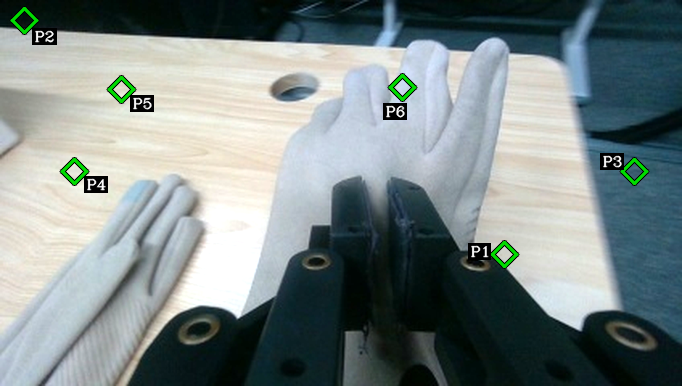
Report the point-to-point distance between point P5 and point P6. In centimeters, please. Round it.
approx 35 cm

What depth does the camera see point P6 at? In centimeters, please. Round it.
About 16 cm from the camera.

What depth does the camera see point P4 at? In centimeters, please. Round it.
30 cm or so.

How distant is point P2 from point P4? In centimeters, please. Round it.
~132 cm

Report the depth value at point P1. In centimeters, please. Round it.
Looks like 21 cm.

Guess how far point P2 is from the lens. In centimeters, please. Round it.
Estimated at 116 cm.

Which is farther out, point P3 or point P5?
Point P3.

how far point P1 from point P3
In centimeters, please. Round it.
About 107 cm apart.

